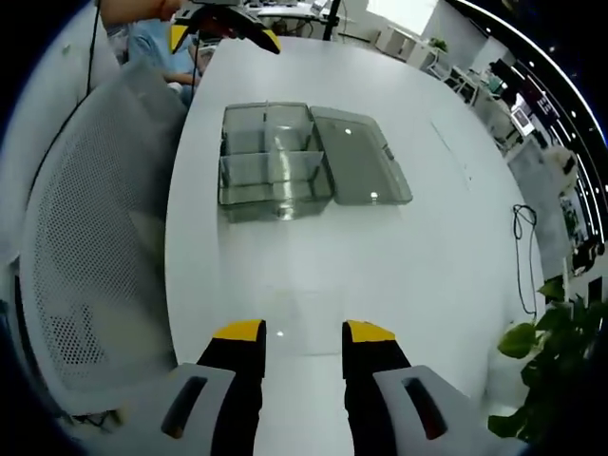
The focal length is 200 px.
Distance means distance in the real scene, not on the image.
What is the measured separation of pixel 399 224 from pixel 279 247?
0.166 metres

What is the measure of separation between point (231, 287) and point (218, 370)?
0.141 metres

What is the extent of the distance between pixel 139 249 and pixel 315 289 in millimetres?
206

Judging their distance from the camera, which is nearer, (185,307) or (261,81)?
(185,307)

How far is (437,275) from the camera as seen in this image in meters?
0.242

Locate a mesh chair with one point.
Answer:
[86, 257]

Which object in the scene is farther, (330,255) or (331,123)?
(331,123)

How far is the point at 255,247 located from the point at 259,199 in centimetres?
5.8

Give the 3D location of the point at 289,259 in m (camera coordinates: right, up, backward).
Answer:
(-0.017, -0.029, -0.213)

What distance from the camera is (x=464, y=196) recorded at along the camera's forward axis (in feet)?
1.052

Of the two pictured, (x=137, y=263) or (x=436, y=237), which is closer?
(x=137, y=263)

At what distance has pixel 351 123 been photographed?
27.6cm

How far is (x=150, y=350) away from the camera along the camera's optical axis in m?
0.130

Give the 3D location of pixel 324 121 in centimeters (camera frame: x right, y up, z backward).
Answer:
(2.9, 16.3, -26.2)

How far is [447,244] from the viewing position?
26.4cm

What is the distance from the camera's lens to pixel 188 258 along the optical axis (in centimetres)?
19.1

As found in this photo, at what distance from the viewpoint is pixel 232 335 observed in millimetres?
82

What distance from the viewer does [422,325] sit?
0.693ft
